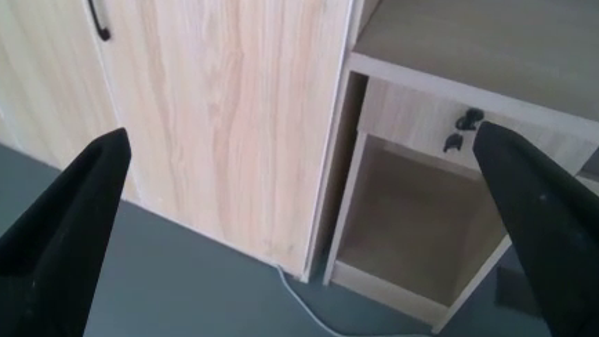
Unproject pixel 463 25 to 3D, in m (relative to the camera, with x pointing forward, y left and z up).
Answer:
(0.612, -0.214, 0.189)

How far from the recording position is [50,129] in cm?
94.4

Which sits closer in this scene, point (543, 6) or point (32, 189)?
point (543, 6)

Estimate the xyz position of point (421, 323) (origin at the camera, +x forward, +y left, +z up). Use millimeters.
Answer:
(1020, -263, -338)

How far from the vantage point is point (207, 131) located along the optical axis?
75.5 centimetres

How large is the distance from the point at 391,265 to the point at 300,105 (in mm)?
484

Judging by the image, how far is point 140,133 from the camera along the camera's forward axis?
822 millimetres

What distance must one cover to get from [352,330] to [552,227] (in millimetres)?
955

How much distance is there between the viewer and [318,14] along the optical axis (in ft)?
1.76

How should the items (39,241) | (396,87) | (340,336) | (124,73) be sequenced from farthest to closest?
(340,336) → (124,73) → (396,87) → (39,241)

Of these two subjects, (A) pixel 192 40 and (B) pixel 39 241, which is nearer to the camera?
(B) pixel 39 241

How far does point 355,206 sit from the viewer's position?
0.89 m

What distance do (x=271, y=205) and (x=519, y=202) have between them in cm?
73.4

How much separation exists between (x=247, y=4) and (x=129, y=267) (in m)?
0.71

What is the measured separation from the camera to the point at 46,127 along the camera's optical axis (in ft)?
3.11

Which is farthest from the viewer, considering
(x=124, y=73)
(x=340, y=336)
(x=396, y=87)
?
(x=340, y=336)

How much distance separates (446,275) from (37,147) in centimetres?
96.9

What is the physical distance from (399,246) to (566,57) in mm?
531

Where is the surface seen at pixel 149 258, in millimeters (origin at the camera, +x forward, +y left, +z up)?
(1028, 349, -211)

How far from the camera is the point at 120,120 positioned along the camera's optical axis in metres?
0.82

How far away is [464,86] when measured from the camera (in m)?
0.54

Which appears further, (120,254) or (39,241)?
(120,254)

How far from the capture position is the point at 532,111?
1.750 feet
